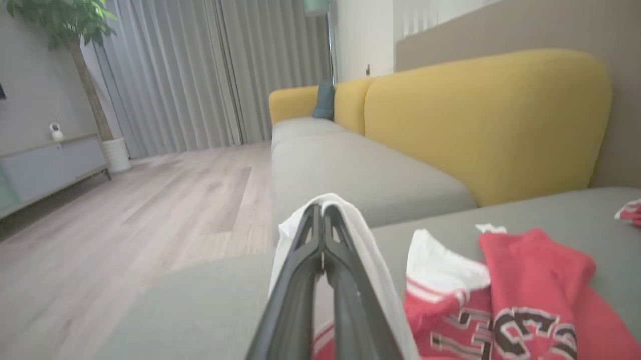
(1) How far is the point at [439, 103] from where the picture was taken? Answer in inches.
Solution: 32.9 in
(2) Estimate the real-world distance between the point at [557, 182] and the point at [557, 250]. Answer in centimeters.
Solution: 46.5 cm
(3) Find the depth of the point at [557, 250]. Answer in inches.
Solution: 11.9 in
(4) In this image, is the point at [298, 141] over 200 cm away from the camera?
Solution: No
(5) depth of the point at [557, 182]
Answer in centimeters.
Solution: 62.4 cm
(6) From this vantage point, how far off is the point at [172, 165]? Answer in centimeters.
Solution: 277.7 cm
